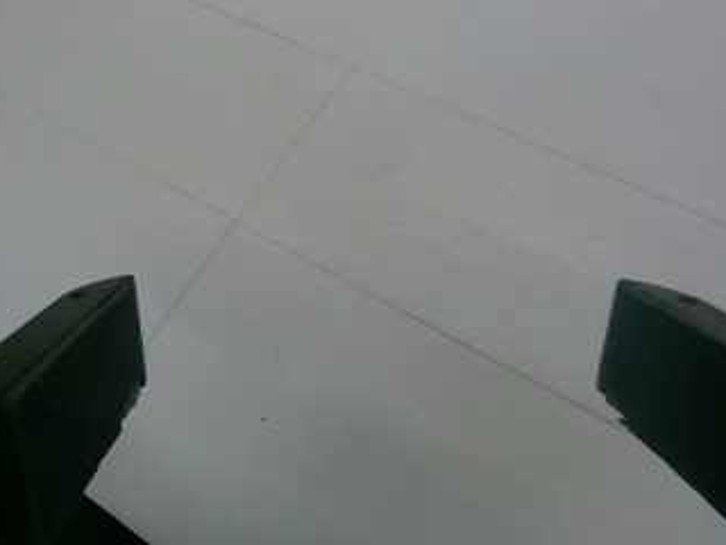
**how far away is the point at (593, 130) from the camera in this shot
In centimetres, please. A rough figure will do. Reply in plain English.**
The depth of the point at (593, 130) is 22 centimetres.

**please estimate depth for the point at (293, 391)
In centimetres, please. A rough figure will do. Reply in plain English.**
The distance from the camera to the point at (293, 391) is 17 centimetres.

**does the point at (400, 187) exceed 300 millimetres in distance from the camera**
No

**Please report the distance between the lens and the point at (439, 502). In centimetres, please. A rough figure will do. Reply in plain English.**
The z-distance from the camera to the point at (439, 502) is 16 centimetres.

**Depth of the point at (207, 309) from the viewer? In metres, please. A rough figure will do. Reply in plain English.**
The range from the camera to the point at (207, 309) is 0.18 metres.

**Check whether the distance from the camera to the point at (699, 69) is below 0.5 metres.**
Yes

